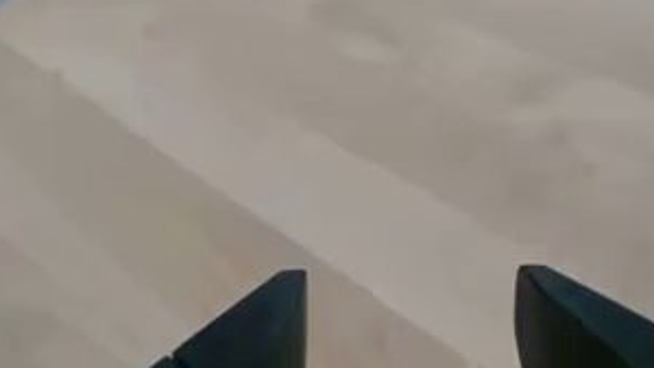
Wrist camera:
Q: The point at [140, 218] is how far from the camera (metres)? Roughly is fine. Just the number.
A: 0.29
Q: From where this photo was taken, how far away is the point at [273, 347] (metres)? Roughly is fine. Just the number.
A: 0.08
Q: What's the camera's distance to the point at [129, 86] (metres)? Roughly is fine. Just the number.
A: 0.35
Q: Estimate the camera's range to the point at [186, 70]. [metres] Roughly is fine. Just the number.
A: 0.35
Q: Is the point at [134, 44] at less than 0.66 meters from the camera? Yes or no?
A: yes
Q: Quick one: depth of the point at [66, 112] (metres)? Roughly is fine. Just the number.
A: 0.34
